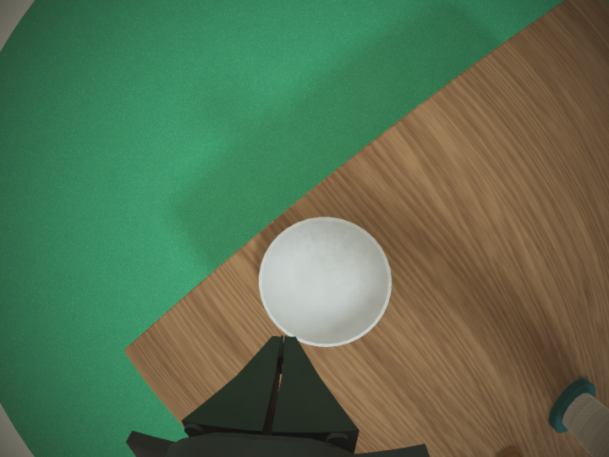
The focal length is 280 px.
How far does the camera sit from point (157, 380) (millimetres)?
318 millimeters.
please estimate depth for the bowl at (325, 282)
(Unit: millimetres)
278 millimeters.
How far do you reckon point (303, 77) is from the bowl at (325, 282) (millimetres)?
843 millimeters.
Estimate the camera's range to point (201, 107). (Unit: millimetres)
945 millimeters.
